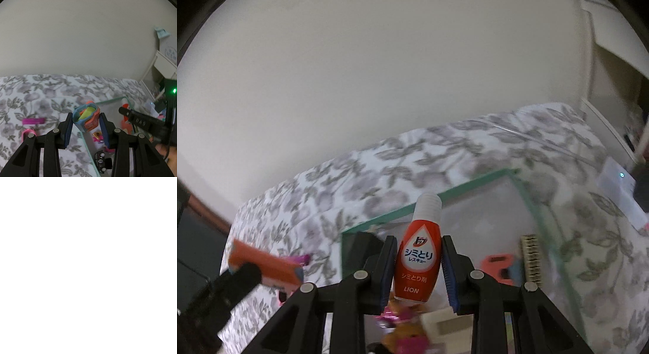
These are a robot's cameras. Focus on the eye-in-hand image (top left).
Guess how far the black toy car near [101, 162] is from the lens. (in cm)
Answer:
Depth: 14.6 cm.
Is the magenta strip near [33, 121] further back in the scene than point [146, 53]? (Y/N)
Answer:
N.
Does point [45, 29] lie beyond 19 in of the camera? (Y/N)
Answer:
N.
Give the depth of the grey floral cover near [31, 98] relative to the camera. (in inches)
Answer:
It's 10.3 in away.
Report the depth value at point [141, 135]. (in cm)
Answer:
I'd say 6.0 cm.
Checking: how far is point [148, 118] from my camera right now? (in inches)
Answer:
About 3.9 in.
